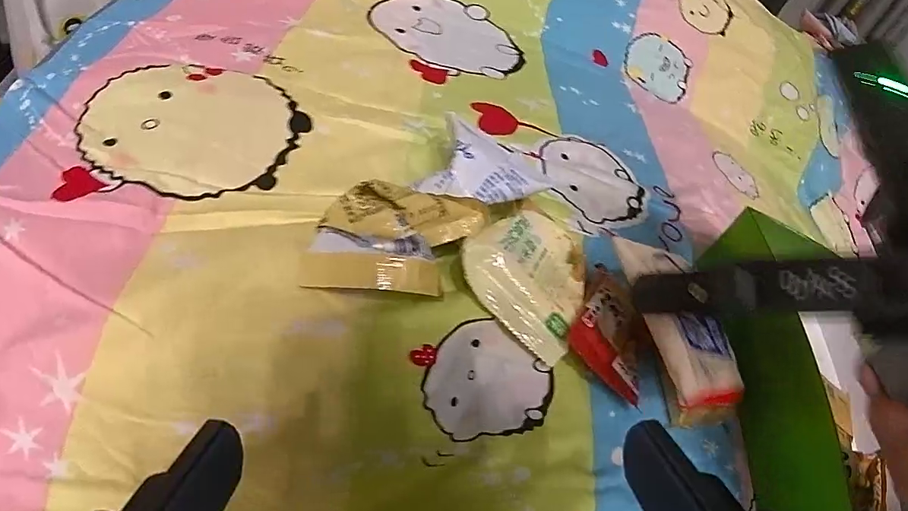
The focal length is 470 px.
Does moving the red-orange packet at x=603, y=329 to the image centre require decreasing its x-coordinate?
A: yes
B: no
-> A
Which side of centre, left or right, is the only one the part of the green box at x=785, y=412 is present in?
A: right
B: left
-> A
